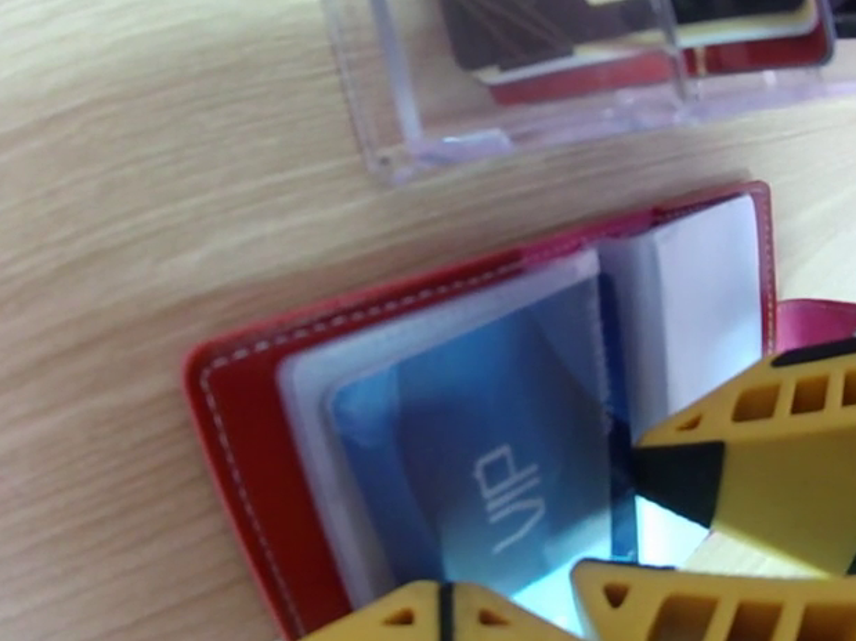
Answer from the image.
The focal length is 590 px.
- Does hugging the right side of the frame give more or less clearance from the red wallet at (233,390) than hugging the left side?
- more
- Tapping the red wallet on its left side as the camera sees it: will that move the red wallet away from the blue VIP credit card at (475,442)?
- no
